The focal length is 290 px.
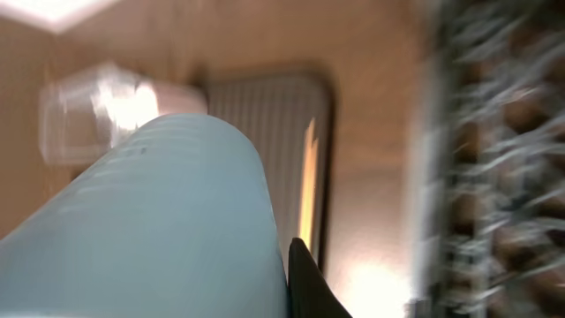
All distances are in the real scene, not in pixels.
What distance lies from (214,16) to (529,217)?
456 mm

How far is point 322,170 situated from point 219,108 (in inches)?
7.56

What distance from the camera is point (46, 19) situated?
0.824m

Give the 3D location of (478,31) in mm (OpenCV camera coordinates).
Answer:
(167, -106, 238)

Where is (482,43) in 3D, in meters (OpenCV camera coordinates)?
(0.169, -0.095, 0.237)

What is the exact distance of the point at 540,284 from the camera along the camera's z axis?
0.715ft

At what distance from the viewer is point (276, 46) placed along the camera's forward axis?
374 mm

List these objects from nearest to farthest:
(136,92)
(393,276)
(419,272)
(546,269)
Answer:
(546,269) → (419,272) → (393,276) → (136,92)

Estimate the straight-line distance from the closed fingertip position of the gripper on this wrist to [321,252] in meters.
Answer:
0.252

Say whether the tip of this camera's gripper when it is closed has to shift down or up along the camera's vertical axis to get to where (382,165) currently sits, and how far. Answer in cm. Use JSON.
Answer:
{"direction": "up", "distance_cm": 2.7}

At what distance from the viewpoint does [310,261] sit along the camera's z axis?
0.077 metres

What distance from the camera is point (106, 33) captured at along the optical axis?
65.3 centimetres

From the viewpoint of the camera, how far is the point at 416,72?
27.8 centimetres

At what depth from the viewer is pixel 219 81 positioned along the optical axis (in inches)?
16.95

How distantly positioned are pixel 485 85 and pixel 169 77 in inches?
18.36

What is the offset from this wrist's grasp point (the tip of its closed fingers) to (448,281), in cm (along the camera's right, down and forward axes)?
(14.6, 7.3, 15.2)

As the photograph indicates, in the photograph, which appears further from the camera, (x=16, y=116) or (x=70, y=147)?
(x=16, y=116)

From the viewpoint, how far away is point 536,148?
21.3cm

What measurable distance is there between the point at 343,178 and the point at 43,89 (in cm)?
96.1

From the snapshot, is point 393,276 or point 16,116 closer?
point 393,276

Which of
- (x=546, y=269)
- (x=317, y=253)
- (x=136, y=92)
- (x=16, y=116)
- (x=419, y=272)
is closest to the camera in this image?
(x=546, y=269)

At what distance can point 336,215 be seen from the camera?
1.055 feet

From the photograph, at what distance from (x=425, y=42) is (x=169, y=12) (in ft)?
1.451

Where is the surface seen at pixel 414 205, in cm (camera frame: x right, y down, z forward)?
(13.0, 4.6, 27.6)

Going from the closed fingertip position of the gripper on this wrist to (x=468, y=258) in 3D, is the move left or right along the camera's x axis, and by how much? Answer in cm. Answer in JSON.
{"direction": "right", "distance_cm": 15.7}

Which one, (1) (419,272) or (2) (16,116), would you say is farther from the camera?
(2) (16,116)

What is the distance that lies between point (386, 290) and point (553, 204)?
0.159m
